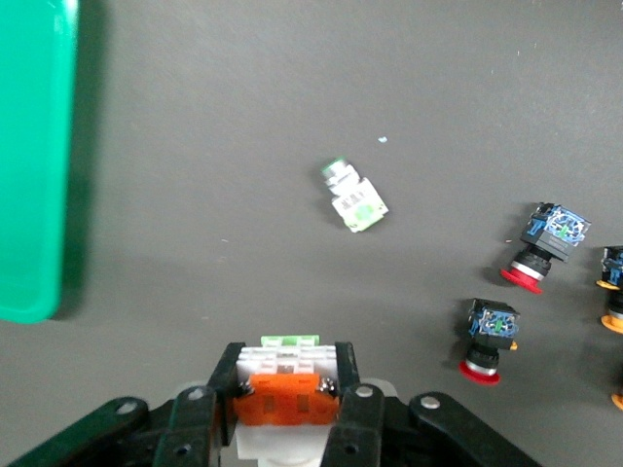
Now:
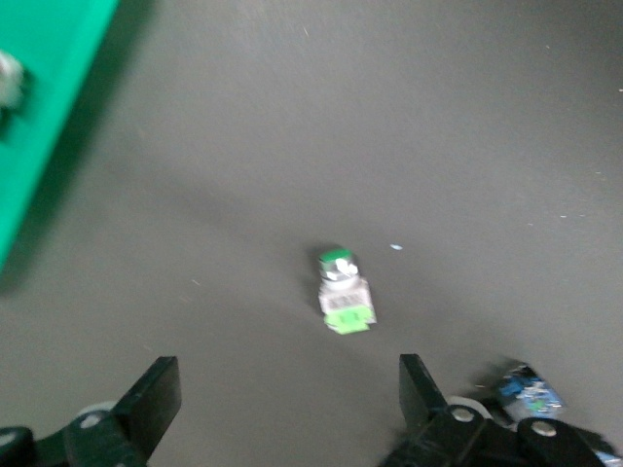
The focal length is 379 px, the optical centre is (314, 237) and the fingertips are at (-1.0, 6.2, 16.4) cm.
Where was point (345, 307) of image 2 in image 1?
[356, 204]
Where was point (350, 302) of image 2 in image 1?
[359, 197]
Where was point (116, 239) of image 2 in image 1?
[144, 230]
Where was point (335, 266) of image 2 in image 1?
[333, 171]
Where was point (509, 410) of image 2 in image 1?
[541, 243]
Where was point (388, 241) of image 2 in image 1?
[375, 137]
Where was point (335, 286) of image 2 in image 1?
[341, 189]
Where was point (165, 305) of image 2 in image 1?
[206, 271]
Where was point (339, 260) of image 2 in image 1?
[335, 164]
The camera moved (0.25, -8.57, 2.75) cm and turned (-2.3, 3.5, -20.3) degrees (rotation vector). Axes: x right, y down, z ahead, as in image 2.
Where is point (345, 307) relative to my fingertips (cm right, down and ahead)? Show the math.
Same point in image 1: (356, 204)
Lens distortion: small
Without the rotation = (356, 204) rotated by (2.3, -3.5, 20.3) degrees = (345, 202)
Shift in y = 202 - 307 = -105 px
Pixels from centre = 202 - 237 = -35 px
Depth = (focal length * move down - pixels from centre * move ahead) / shift = (379 * (-8.57) - (-35) * 2.75) / (-105) = (-3248.03 - (-96.25)) / (-105) = -3151.78 / (-105) = 30.0 cm
Right of the camera = (x - centre x) * depth / focal length = (345 - 314) * 30.0 / 379 = 2.5 cm
Down from the camera = (y - centre y) * depth / focal length = (307 - 237) * 30.0 / 379 = 5.5 cm
From the fingertips = (right, down, depth) - fingertips = (2.5, 5.5, 30.0) - (-1.0, 6.2, 16.4) = (3.5, -0.7, 13.6) cm
Between the fingers? no
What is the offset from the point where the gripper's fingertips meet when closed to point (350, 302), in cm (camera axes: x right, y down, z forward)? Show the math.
Same point in image 1: (359, 197)
Lens distortion: small
Without the rotation = (359, 197) rotated by (2.3, -3.5, 20.3) degrees = (350, 196)
Shift in y = 196 - 302 = -106 px
Pixels from centre = 196 - 237 = -41 px
Depth = (focal length * move down - pixels from centre * move ahead) / shift = (379 * (-8.57) - (-41) * 2.75) / (-106) = (-3248.03 - (-112.75)) / (-106) = -3135.28 / (-106) = 29.6 cm
Right of the camera = (x - centre x) * depth / focal length = (350 - 314) * 29.6 / 379 = 2.8 cm
Down from the camera = (y - centre y) * depth / focal length = (302 - 237) * 29.6 / 379 = 5.1 cm
From the fingertips = (right, down, depth) - fingertips = (2.8, 5.1, 29.6) - (-1.0, 6.2, 16.4) = (3.8, -1.1, 13.2) cm
Between the fingers? no
